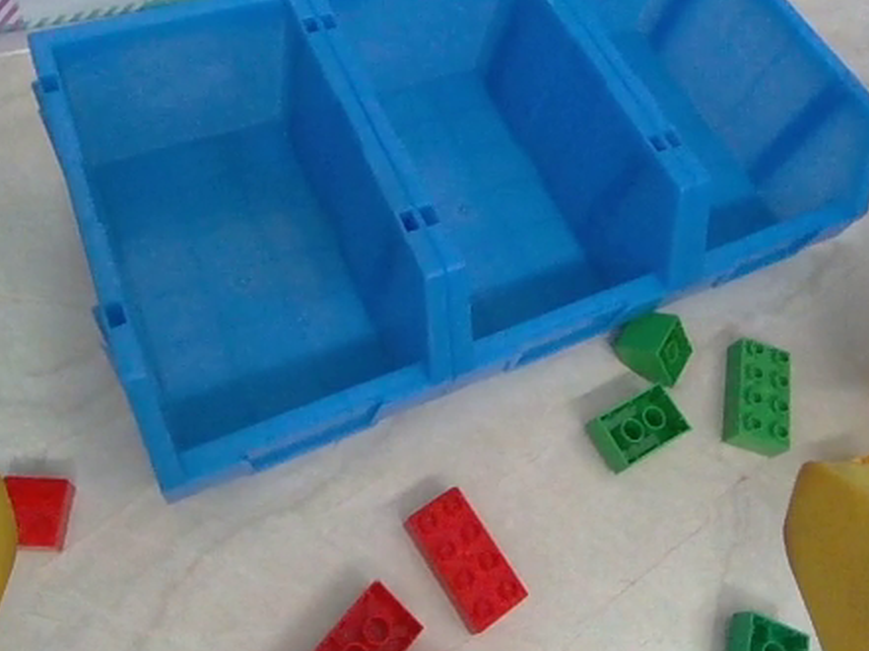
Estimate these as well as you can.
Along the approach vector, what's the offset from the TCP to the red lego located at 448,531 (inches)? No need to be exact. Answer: 9 inches more.
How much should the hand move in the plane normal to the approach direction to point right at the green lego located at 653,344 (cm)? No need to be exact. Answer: You'd move 16 centimeters right and 20 centimeters down.
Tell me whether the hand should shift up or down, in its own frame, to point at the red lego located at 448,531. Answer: You'd move down.
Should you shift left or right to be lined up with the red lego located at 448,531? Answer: I'm going with right.
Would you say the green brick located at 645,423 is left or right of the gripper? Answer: Pretty sure it's right.
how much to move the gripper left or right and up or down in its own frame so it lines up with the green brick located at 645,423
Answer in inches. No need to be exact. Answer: Go 6 inches right and 9 inches down.
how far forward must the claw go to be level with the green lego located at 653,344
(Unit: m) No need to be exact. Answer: The green lego located at 653,344: 0.31 meters.
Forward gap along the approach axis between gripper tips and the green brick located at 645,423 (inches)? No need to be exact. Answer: About 11 inches along the axis.
